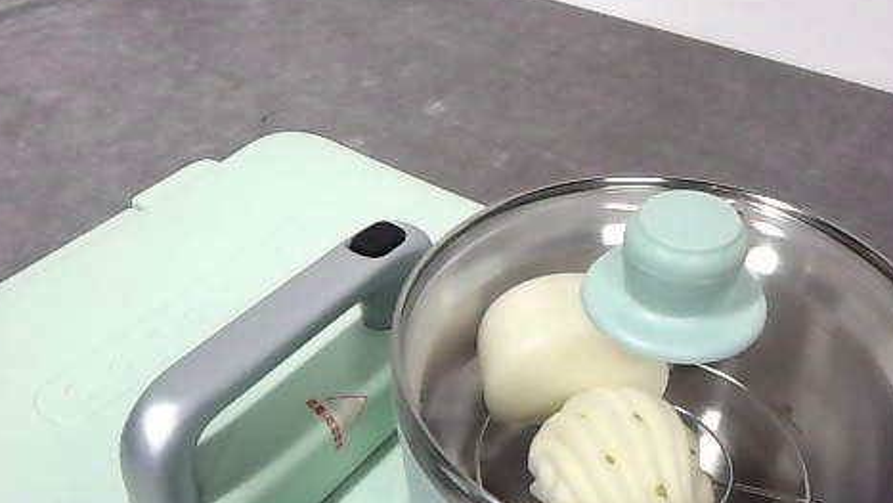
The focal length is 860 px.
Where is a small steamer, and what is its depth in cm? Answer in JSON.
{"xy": [679, 465], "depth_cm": 24.8}
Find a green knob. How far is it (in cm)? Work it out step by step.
Pixel: (679, 280)
Edges: (648, 200), (690, 361)
Size in the image = sqrt((690 - 648)^2 + (361 - 200)^2) = 166 px
Physical size ≈ 4.2 cm
Distance from the camera = focal length * physical size / size in the image = 860 * 4.2 / 166 = 21.8 cm
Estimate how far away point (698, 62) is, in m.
0.650
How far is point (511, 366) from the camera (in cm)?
28.3
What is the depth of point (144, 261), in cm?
36.8
